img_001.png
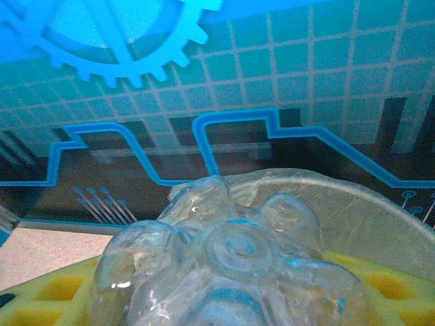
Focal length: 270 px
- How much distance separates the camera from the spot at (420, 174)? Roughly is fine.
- 352 millimeters
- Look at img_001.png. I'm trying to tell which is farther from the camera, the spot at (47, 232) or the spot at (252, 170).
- The spot at (47, 232)
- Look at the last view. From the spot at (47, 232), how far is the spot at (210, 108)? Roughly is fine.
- 601 millimeters
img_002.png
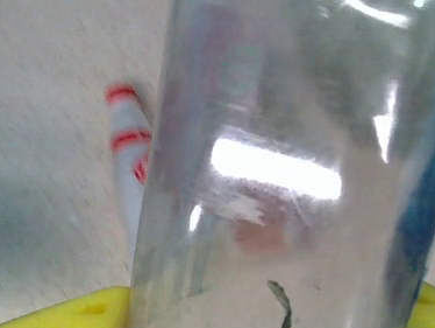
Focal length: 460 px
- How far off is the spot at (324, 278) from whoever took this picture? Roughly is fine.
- 70 millimeters
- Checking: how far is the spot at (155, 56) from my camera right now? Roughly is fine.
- 472 millimeters
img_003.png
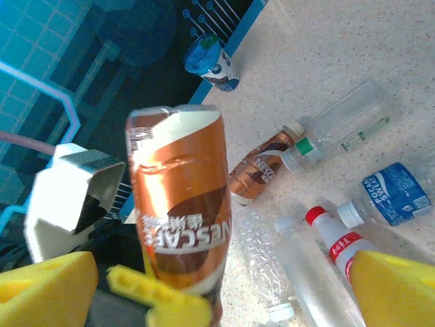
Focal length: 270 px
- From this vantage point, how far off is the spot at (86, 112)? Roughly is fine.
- 596 millimeters
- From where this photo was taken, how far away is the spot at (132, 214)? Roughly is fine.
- 693 millimeters
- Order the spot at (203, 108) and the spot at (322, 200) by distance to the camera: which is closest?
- The spot at (203, 108)
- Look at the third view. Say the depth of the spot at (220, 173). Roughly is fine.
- 150 millimeters
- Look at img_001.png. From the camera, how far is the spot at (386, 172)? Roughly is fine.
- 363 millimeters
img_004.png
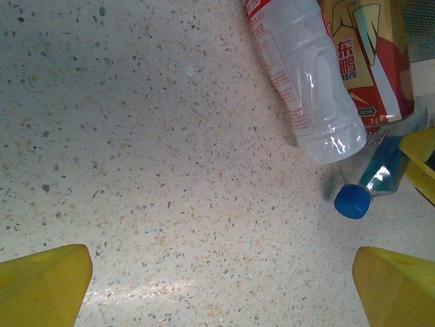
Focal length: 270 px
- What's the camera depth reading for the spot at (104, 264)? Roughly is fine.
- 157 millimeters
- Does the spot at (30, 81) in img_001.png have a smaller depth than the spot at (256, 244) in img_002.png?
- No
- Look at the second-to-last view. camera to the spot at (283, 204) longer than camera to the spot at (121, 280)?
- Yes
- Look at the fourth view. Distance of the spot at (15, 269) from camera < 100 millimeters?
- Yes
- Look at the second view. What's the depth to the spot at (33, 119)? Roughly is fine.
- 486 millimeters
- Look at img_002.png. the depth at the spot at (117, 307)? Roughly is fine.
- 80 millimeters
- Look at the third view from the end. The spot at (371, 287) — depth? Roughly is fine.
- 68 millimeters
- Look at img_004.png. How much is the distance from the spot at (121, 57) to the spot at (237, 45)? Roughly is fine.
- 95 millimeters
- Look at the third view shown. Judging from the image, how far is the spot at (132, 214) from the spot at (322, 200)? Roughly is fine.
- 486 millimeters
